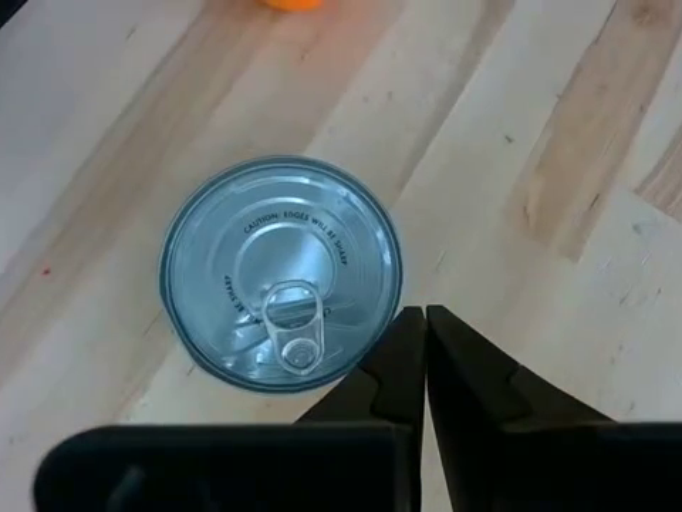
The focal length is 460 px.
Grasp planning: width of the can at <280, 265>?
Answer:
8.6 cm.
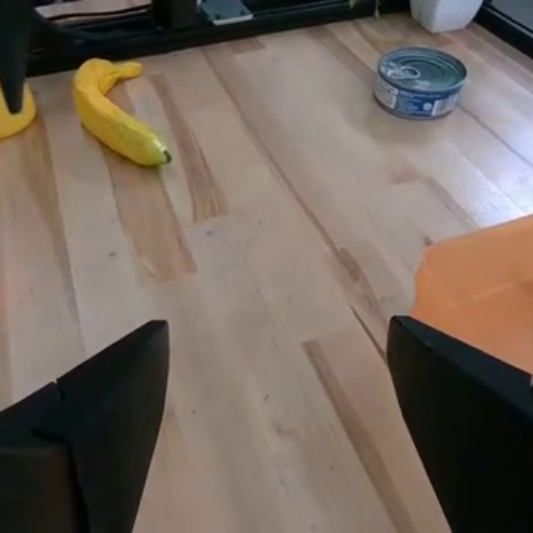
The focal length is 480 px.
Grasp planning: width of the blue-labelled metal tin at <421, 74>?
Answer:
7.7 cm.
